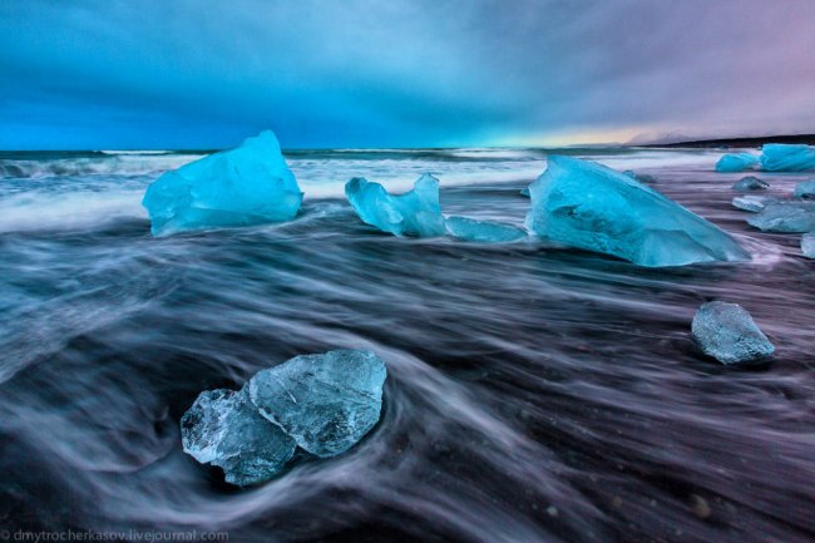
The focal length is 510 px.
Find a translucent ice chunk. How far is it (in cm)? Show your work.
Location: (620, 218)
Opposite edges: (529, 188), (747, 258)
Size in pixels = √((747 − 529)² + (258 − 188)²) = 229 px
Real size ≈ 170.0 cm
Distance from the camera = focal length × real size ÷ size in pixels = 510 × 170.0 ÷ 229 = 378.6 cm
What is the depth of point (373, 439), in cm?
190.0
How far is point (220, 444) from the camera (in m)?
1.801
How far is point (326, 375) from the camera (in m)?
1.907
